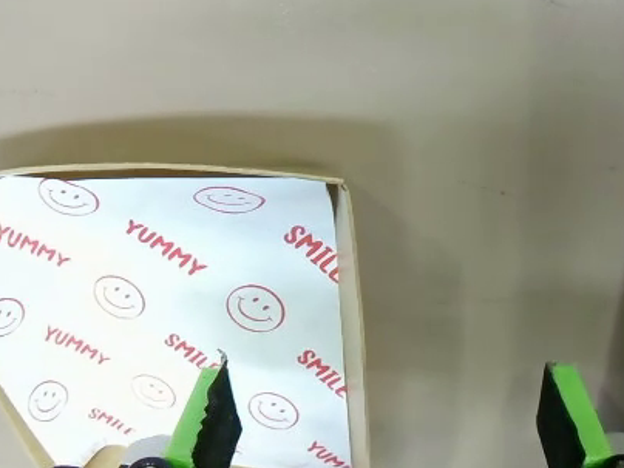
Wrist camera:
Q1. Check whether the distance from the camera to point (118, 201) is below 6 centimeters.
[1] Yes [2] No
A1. 2

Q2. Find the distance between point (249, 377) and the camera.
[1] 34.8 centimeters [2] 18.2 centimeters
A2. 2

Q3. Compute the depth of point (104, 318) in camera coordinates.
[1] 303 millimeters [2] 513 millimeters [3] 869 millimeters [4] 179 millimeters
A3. 4

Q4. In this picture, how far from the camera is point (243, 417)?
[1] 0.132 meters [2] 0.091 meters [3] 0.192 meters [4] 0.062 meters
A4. 3

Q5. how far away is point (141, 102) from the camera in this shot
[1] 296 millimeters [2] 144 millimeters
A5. 2

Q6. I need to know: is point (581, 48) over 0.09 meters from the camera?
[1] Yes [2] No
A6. 1

